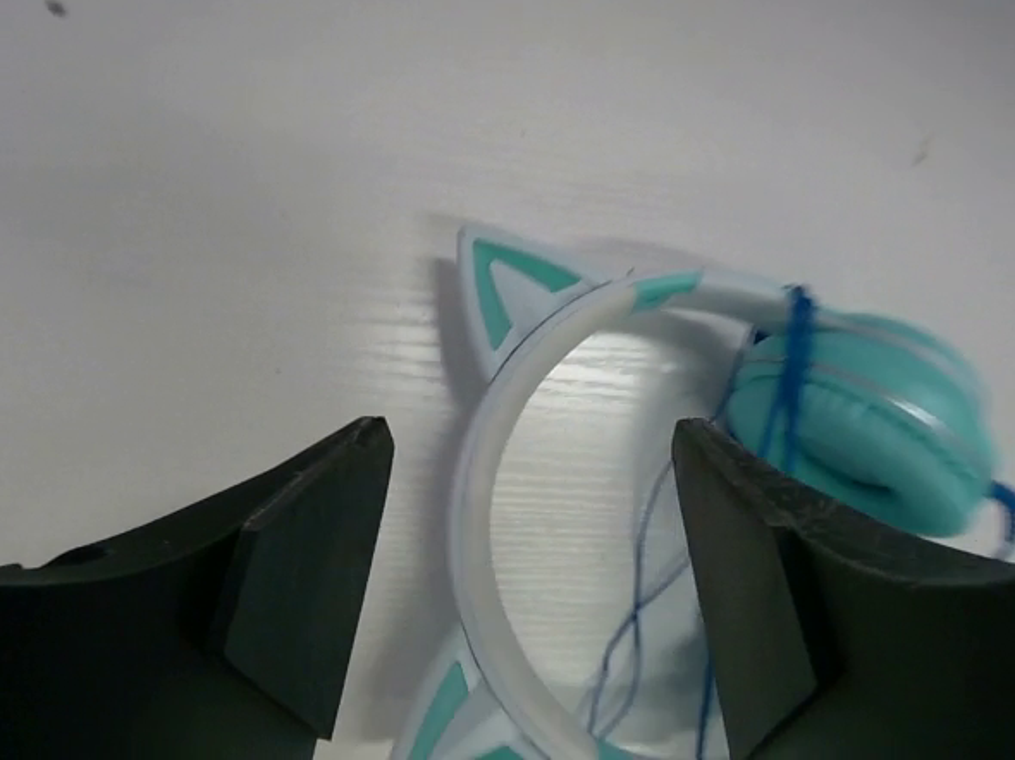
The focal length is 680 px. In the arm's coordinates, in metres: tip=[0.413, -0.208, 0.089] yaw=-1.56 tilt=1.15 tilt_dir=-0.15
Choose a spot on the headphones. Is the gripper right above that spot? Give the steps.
Headphones: at (891, 437)
Going straight down, the gripper lands at: (463, 455)
Gap right in the image ≈ 0.116 m
Gap up in the image ≈ 0.004 m
Image right, in the arm's axes = (cos(yaw), sin(yaw)) = (cos(-1.56), sin(-1.56)) = (0.011, -1.000)
Image up, in the arm's axes = (-sin(yaw), cos(yaw)) = (1.000, 0.011)
Move = gap right × image right + gap up × image up = 0.116 × (0.011, -1.000) + 0.004 × (1.000, 0.011) = (0.005, -0.116) m
Target = tip + move = (0.413, -0.208) + (0.005, -0.116) = (0.418, -0.324) m
Distance to move = √(0.005² + (-0.116)²) = 0.116 m
Lined up (within 0.02 m)? 0.116 ≥ 0.02, so no
